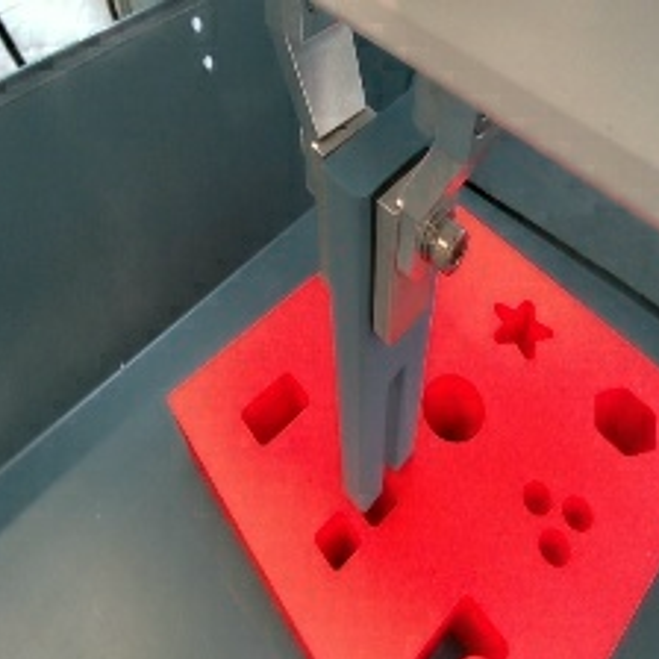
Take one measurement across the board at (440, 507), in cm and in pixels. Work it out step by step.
Actual span ≈ 23.0 cm
Edge pixels: (295, 629), (631, 348)
Span in the image = √((631 - 295)² + (629 - 348)²) = 438 px
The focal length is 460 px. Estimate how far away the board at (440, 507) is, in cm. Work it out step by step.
Depth = focal length · actual span / span in the image = 460 · 23.0 / 438 = 24.2 cm
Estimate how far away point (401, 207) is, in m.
0.118
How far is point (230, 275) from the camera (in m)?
0.383
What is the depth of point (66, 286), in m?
0.299
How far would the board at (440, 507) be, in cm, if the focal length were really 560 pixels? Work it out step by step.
Depth = focal length · actual span / span in the image = 560 · 23.0 / 438 = 29.4 cm
